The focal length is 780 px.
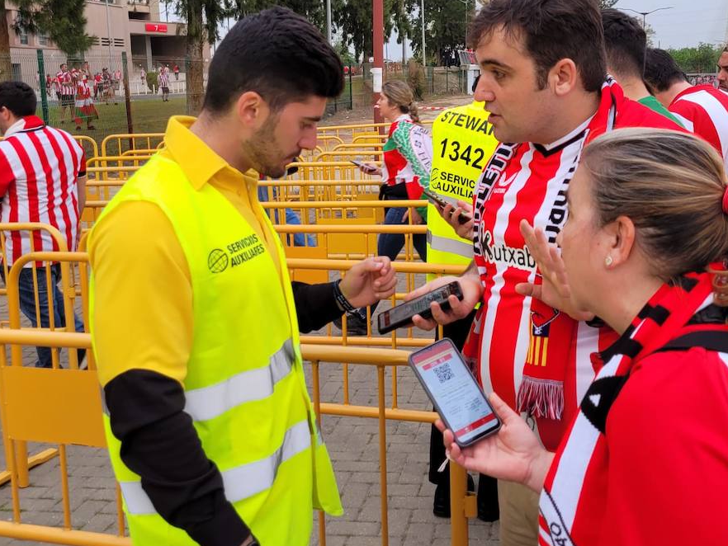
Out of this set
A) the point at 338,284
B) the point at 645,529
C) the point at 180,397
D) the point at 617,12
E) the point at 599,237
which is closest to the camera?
the point at 645,529

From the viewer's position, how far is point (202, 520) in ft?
5.48

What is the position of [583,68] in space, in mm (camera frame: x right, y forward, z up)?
(622, 2141, 580)

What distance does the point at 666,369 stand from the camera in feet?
3.80

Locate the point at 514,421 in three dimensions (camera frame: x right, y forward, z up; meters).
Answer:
(0.34, 1.77, -0.34)

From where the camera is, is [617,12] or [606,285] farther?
[617,12]

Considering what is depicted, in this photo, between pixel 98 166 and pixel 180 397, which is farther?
pixel 98 166

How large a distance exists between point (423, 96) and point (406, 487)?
41288 millimetres

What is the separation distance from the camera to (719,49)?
219ft

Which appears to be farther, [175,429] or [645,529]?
[175,429]

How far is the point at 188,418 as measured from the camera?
5.51 ft

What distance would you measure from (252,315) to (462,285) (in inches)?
33.1

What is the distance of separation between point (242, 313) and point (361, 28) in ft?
131

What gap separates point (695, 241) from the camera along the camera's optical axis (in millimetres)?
1337

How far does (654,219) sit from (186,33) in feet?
91.9

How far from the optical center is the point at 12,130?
6049mm

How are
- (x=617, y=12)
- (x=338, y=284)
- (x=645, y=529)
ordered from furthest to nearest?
(x=617, y=12) → (x=338, y=284) → (x=645, y=529)

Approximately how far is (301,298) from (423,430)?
292 cm

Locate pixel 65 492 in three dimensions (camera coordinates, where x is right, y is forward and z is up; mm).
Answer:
(-1239, 3431, -915)

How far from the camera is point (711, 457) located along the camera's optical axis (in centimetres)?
108

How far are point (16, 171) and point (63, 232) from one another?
0.59 metres

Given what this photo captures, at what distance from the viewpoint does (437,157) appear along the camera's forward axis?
395 cm

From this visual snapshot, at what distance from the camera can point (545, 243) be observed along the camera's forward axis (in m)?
1.79
